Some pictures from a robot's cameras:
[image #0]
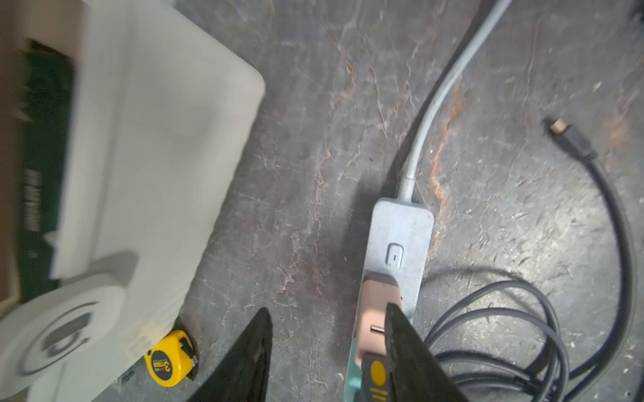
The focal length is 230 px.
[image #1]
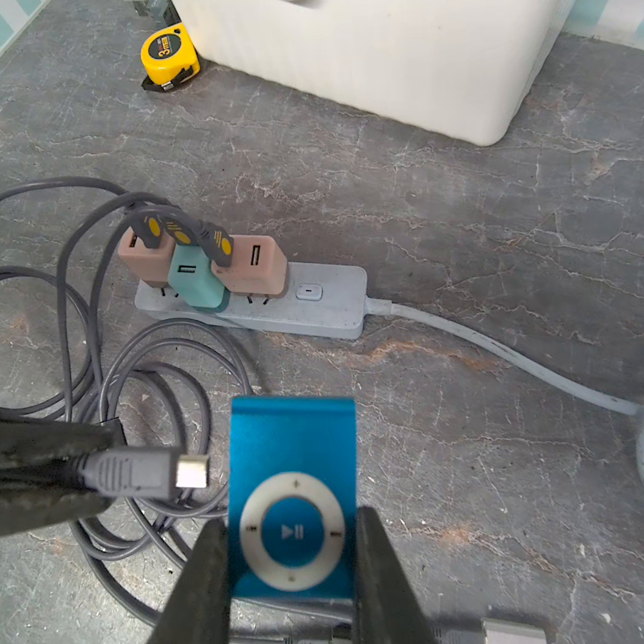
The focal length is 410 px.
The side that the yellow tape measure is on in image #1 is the left.
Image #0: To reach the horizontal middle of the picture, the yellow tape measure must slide right.
